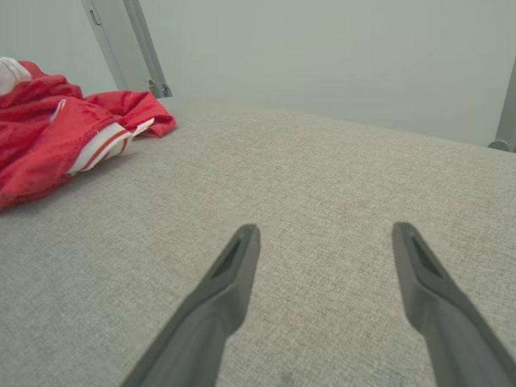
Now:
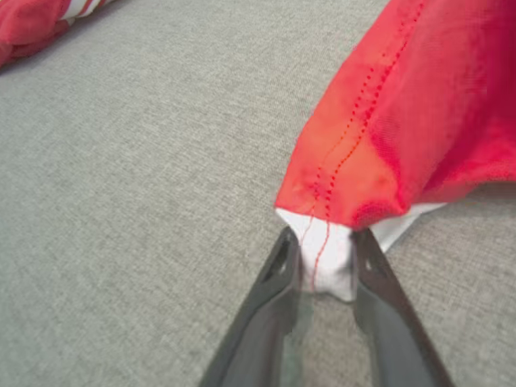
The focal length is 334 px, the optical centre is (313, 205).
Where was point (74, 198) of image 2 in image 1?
[53, 363]
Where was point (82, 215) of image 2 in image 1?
[58, 382]
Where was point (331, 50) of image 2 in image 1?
[281, 240]
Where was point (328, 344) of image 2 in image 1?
out of view
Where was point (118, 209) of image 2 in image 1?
[90, 380]
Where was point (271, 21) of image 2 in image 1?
[239, 202]
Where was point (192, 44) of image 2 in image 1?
[173, 216]
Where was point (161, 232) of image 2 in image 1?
out of view
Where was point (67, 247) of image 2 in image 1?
out of view
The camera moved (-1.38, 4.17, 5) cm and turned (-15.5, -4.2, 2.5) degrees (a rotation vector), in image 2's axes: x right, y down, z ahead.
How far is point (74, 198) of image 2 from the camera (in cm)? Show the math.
In image 1: (53, 363)
Lens distortion: too large to triangulate
Estimated depth ≈ 14.5 cm
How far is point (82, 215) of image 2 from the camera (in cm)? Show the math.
In image 1: (58, 382)
Lens distortion: too large to triangulate
Estimated depth ≈ 13.8 cm
